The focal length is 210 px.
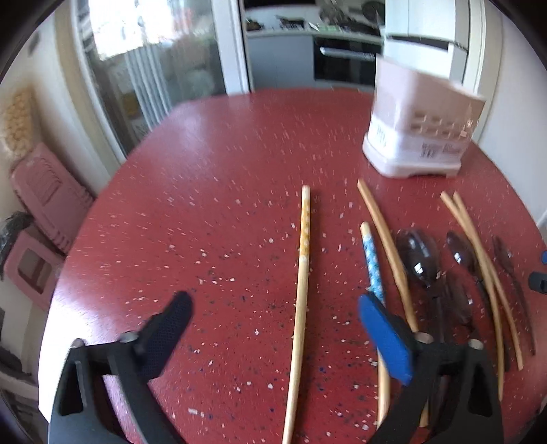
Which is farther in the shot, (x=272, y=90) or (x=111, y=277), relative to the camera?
(x=272, y=90)

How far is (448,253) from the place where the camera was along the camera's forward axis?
161 millimetres

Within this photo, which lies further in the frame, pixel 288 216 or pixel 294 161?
pixel 294 161

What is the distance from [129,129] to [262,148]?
2.901ft

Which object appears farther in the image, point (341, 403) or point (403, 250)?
point (403, 250)

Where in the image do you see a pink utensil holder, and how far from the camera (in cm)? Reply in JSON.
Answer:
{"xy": [421, 126], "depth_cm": 18.2}

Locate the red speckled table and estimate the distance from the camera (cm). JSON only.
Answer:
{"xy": [222, 178], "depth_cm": 24.6}

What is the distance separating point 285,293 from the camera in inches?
6.17

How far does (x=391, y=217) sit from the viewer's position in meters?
0.193

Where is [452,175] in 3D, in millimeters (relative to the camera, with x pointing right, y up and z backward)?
(275, 91, -234)

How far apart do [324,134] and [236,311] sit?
0.279 metres

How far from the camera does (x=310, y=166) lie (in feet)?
0.812

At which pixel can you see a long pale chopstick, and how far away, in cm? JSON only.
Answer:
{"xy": [301, 294], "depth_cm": 14.6}

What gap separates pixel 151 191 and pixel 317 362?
27.4 cm

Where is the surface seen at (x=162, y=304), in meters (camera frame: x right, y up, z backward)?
(-0.097, -0.061, -0.154)

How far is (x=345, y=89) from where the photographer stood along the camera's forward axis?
18.52 inches

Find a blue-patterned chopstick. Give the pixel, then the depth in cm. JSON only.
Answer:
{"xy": [373, 263], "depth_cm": 15.6}

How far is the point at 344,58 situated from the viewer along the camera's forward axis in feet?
4.201

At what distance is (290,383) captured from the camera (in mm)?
111

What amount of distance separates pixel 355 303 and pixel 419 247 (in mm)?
74

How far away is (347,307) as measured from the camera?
0.145 metres
